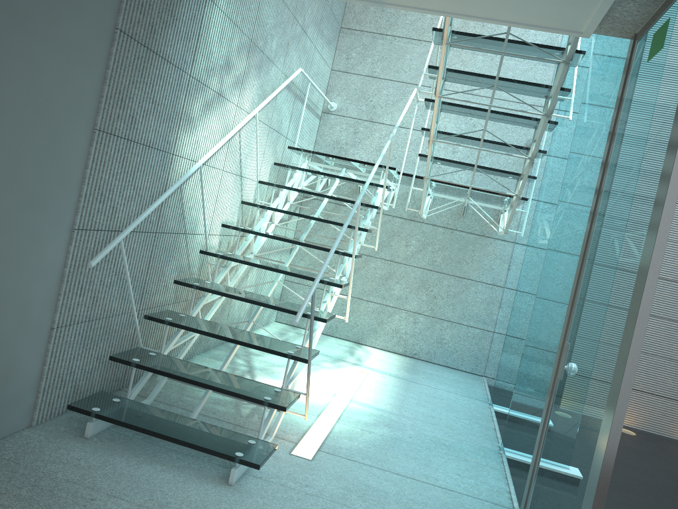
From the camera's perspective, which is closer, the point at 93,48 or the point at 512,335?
the point at 93,48

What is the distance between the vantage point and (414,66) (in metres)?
5.34

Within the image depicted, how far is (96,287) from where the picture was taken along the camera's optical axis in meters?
2.56

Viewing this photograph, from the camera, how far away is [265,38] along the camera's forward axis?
3784 millimetres

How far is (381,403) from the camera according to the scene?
146 inches

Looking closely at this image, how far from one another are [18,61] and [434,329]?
4.13 metres

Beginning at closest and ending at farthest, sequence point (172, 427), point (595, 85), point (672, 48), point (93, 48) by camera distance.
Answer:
point (672, 48) < point (93, 48) < point (172, 427) < point (595, 85)

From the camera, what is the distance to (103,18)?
87.8 inches

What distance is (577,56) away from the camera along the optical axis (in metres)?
3.20

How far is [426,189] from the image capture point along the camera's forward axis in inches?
172

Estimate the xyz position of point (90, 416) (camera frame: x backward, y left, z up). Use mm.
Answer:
(-2342, 992, -727)

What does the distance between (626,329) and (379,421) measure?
78.4 inches

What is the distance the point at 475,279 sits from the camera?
521cm

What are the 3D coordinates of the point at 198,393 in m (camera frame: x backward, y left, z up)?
(-3.15, 0.75, -0.86)

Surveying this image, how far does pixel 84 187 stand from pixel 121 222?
1.12 ft

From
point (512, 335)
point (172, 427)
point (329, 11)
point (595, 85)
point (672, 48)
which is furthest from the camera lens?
point (329, 11)

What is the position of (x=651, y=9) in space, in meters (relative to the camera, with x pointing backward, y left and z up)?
(-2.08, -1.11, 0.80)

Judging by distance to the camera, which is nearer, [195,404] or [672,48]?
[672,48]

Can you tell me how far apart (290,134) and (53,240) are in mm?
2716

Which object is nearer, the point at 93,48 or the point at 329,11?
the point at 93,48

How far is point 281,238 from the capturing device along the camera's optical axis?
342 cm

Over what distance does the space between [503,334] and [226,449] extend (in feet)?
8.86

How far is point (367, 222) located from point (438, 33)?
1.35 m
